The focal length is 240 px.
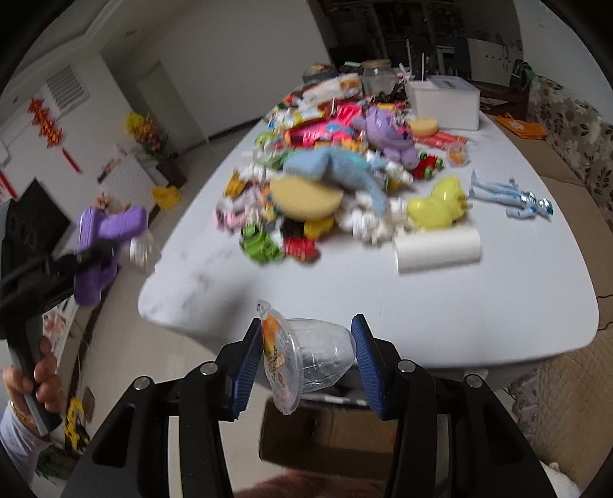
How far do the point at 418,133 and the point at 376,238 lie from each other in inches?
12.69

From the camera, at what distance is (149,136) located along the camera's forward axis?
6.549 feet

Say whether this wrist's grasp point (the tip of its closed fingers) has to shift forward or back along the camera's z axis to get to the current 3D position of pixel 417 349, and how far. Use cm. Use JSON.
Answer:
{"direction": "forward", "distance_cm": 7.7}

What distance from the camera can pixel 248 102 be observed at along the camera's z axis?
2.908 metres

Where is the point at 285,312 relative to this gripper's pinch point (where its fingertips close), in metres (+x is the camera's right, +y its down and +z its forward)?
(-0.028, 0.019, 0.149)

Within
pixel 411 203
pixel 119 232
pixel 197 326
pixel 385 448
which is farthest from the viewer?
pixel 385 448

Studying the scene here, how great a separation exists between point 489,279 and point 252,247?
0.304 metres

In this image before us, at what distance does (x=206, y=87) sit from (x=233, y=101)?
542 millimetres

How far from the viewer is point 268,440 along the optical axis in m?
0.505

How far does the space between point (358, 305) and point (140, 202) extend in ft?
9.602

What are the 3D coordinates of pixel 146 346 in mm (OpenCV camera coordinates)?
(-1131, 564, 1292)

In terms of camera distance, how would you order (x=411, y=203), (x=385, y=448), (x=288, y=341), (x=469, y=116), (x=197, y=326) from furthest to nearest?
1. (x=385, y=448)
2. (x=469, y=116)
3. (x=197, y=326)
4. (x=411, y=203)
5. (x=288, y=341)

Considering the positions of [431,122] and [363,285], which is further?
[431,122]

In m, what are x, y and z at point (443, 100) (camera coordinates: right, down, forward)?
(0.299, -0.365, 0.360)

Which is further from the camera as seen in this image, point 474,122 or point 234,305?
point 474,122

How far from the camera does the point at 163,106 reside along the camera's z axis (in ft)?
9.302

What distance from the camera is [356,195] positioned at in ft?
0.884

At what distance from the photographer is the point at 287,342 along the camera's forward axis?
10.2cm

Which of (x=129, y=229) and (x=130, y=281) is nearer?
(x=129, y=229)

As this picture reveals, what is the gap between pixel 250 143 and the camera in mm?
675

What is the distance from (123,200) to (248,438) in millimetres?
2617

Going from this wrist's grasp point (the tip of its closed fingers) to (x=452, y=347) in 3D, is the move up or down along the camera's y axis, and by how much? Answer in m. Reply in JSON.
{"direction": "down", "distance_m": 0.045}

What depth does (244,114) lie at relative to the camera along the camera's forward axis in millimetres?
3087

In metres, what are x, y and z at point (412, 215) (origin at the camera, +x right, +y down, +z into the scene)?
(0.120, -0.059, 0.248)

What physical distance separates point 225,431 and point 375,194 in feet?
3.779

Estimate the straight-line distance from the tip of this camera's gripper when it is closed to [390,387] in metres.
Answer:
0.066

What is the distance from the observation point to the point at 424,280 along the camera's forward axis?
0.245 metres
